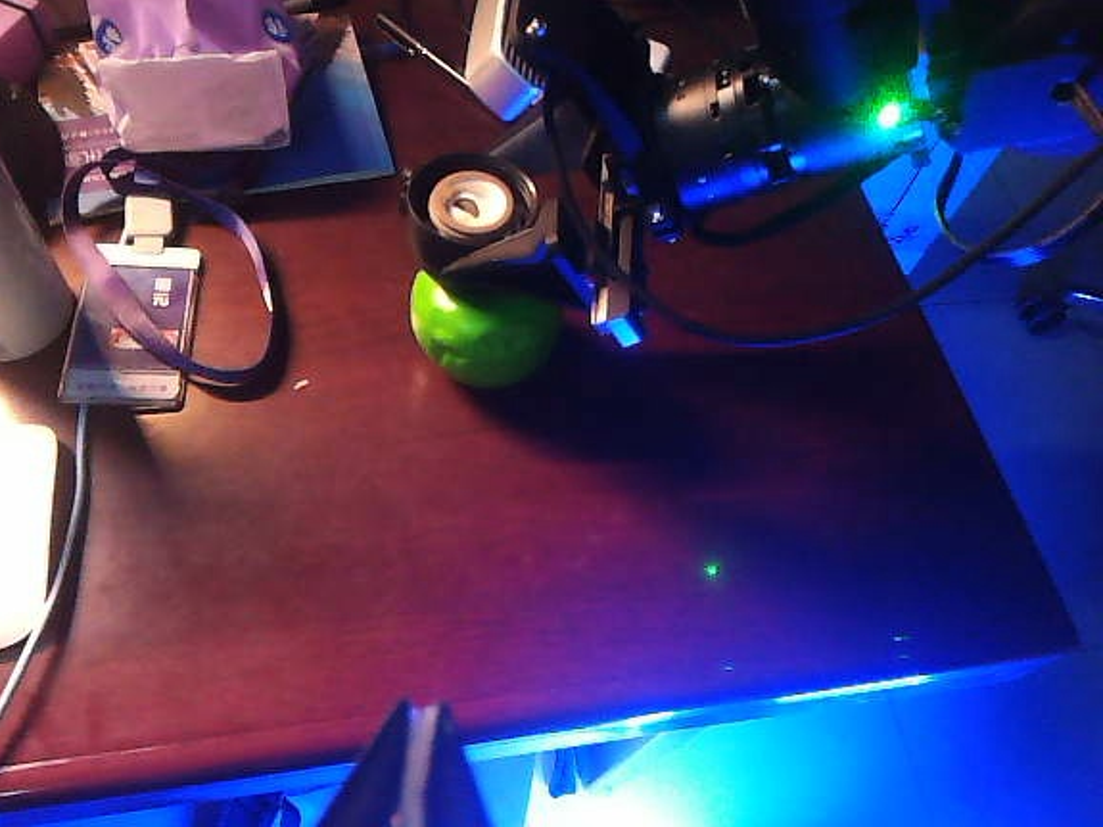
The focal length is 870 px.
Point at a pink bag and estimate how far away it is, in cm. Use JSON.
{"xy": [196, 39], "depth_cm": 48.1}
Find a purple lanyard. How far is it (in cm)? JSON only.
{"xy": [129, 179], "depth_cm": 52.2}
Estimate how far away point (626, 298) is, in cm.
34.1
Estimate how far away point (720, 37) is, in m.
0.664
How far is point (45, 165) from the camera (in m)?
0.522
